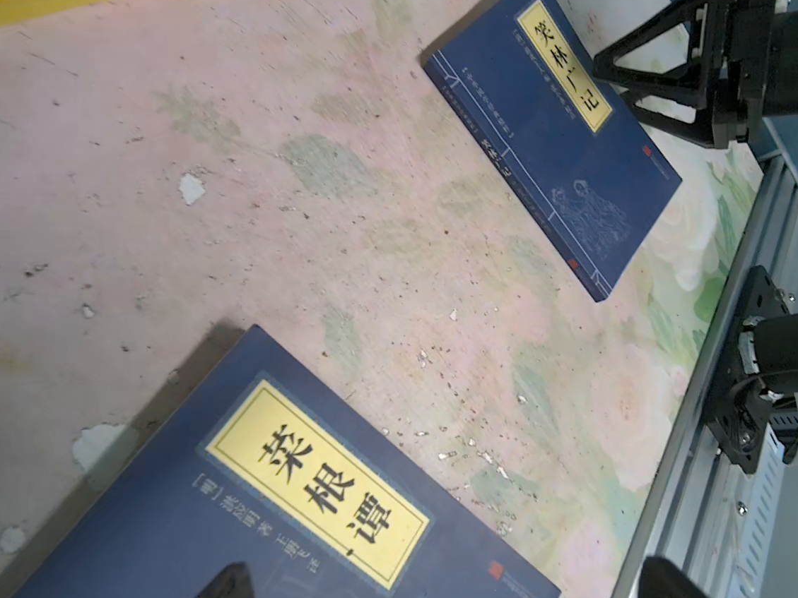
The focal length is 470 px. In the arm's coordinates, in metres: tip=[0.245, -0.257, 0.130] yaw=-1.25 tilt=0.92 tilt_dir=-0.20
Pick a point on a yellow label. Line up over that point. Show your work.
Yellow label: at (271, 441)
Where the gripper would land: (283, 527)
Offset right in the picture ≈ -0.007 m
Offset up in the picture ≈ 0.029 m
Picture right, in the arm's axes = (cos(yaw), sin(yaw)) = (cos(-1.25), sin(-1.25)) = (0.315, -0.949)
Picture up, in the arm's axes = (-sin(yaw), cos(yaw)) = (0.949, 0.315)
Move = offset right · picture right + offset up · picture up = -0.007 · (0.315, -0.949) + 0.029 · (0.949, 0.315) = (0.025, 0.016) m
Target = tip + move = (0.245, -0.257) + (0.025, 0.016) = (0.270, -0.241) m
Distance to move = √(0.025² + 0.016²) = 0.030 m
Lined up before moving (within 0.02 m)? 0.030 ≥ 0.02, so no
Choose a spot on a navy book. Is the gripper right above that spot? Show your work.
Navy book: at (582, 165)
Where the gripper would land: (283, 527)
Offset right in the picture ≈ 0.190 m
Offset up in the picture ≈ 0.207 m
Picture right, in the arm's axes = (cos(yaw), sin(yaw)) = (cos(-1.25), sin(-1.25)) = (0.315, -0.949)
Picture up, in the arm's axes = (-sin(yaw), cos(yaw)) = (0.949, 0.315)
Move = offset right · picture right + offset up · picture up = 0.190 · (0.315, -0.949) + 0.207 · (0.949, 0.315) = (0.256, -0.115) m
Target = tip + move = (0.245, -0.257) + (0.256, -0.115) = (0.501, -0.372) m
Distance to move = √(0.256² + (-0.115)²) = 0.281 m
Lined up (within 0.02 m)? 0.281 ≥ 0.02, so no
